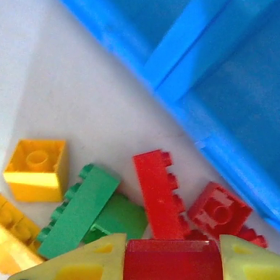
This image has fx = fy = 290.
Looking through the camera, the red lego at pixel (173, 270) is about 7 centimeters away.
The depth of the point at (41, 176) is 18 centimeters.
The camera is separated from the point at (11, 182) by 18 centimeters.
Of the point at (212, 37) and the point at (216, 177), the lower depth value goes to the point at (212, 37).
